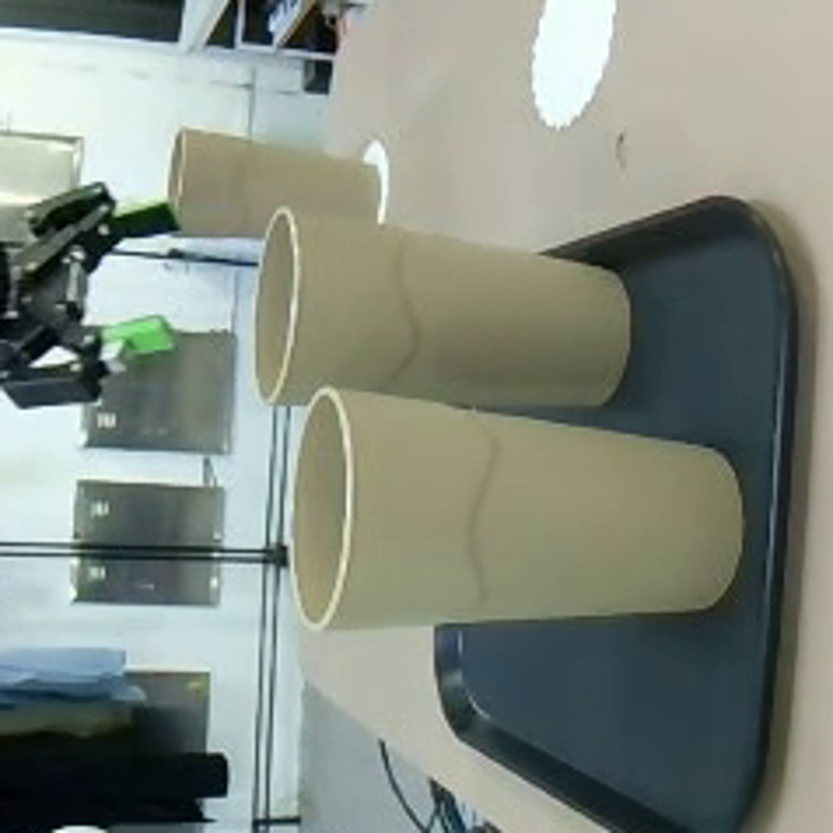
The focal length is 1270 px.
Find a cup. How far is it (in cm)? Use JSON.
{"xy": [435, 512], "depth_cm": 42.0}
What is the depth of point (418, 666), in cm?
82.6
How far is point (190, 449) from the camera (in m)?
4.16
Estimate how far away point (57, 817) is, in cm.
397.0
